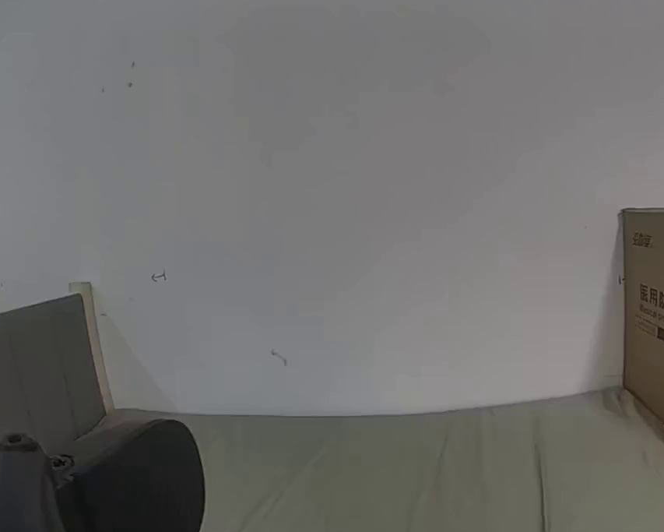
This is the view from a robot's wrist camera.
the surface at <207, 301> z-depth: 1184 mm
the surface at <164, 64> depth (from camera): 1133 mm
the surface at <391, 296> / the surface at <117, 260> distance: 793 mm
Euclidean distance the surface at <128, 333> to the surface at <190, 410>: 281 mm
the surface at <190, 410> observed depth: 1237 mm
the surface at <391, 296> distance from viewpoint: 1092 mm
